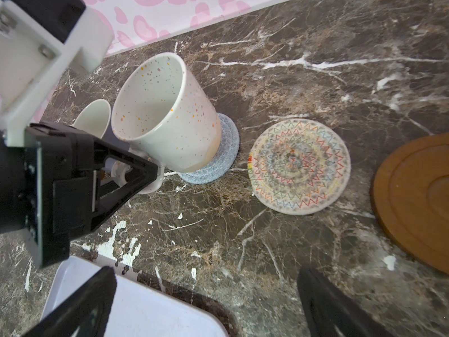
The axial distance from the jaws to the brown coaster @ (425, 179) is 7.6 cm.
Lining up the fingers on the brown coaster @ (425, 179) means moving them 18.9 cm to the right and 0.6 cm up.
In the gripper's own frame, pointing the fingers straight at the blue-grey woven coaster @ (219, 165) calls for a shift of 2.2 cm to the right and 2.7 cm down.
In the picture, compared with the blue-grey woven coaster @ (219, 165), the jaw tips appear lower.
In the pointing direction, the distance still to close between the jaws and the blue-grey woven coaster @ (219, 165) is 16.7 cm.
